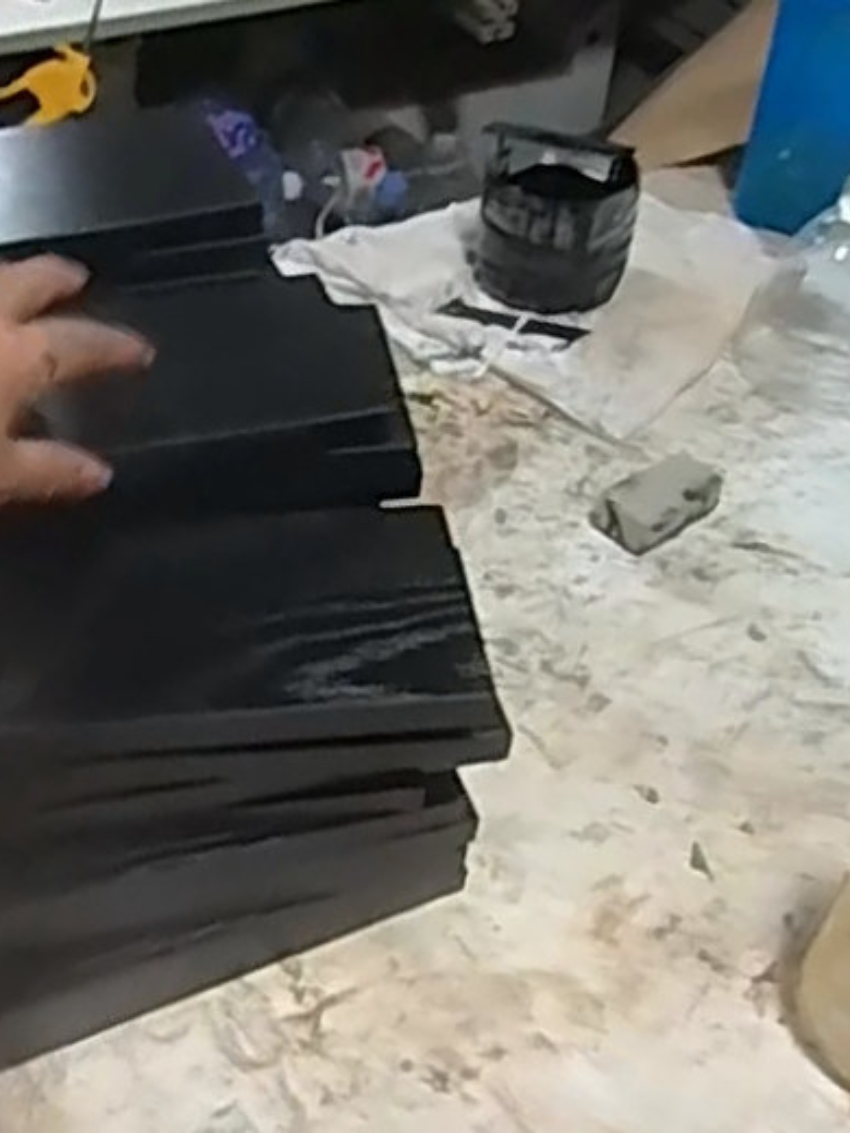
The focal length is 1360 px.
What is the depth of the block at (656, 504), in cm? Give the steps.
Endpoints: (601, 534), (716, 469)
Physical span ≈ 7.5 cm
Span in pixels = √((716 − 601)² + (534 − 469)²) = 132 px
Distance from the camera = focal length × physical span ÷ span in pixels = 1360 × 7.5 ÷ 132 = 77.3 cm
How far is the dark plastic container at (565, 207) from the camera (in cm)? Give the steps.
Endpoints: (553, 131), (553, 315)
Physical span ≈ 12.5 cm
Span in pixels = 315 − 131 = 184 px
Distance from the camera = focal length × physical span ÷ span in pixels = 1360 × 12.5 ÷ 184 = 92.4 cm
